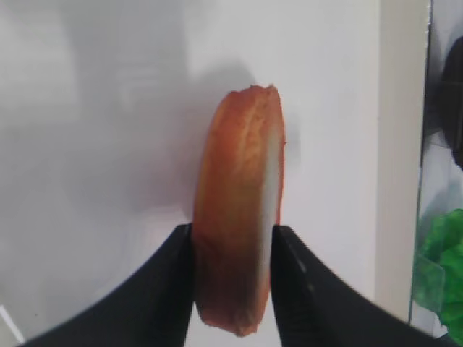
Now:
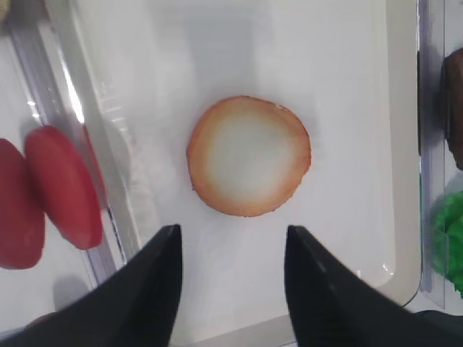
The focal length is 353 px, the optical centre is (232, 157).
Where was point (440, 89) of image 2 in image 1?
[448, 78]
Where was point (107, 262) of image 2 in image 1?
out of view
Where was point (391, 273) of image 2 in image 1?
hidden
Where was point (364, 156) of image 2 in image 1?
[348, 172]
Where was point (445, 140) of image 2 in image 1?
[450, 149]
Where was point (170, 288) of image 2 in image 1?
on the gripper
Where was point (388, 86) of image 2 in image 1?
[384, 72]
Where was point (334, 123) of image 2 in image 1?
[313, 128]
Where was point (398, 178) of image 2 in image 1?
[387, 199]
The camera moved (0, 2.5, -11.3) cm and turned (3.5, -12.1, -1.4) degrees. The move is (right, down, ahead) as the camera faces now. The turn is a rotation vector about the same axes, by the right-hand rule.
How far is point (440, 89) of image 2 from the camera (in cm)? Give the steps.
In image 1: (448, 78)
Lens distortion: small
Corrected for the turn = (448, 78) rotated by (-3.5, 12.1, 1.4) degrees = (566, 96)
Parallax in x = 566 - 440 = 126 px
Pixels from centre = 566 - 232 = 334 px
Depth = (focal length * move right - pixels from centre * move ahead) / parallax = (353 * 0 - 334 * (-11.3)) / 126 = (0 - (-3774.2)) / 126 = 3774.2 / 126 = 30.0 cm
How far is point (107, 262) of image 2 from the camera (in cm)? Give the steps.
In image 1: out of view, so can't triangulate
Depth ~ 28.7 cm
